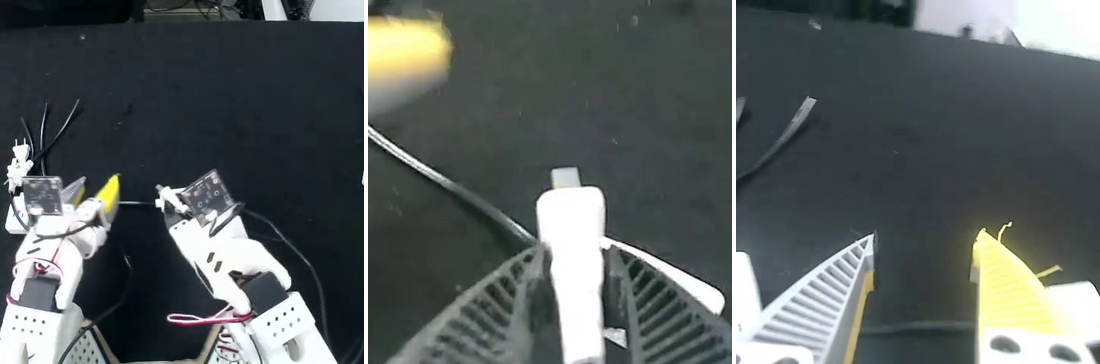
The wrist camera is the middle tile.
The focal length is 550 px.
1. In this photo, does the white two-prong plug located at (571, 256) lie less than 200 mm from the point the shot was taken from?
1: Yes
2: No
1
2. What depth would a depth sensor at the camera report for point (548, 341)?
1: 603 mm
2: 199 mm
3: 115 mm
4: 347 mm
2
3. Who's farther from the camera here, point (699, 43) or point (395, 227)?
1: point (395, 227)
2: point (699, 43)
2
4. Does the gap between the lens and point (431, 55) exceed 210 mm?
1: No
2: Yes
1
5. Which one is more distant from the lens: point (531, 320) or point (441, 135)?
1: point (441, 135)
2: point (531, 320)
1
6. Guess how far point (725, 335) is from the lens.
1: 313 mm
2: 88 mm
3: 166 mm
2
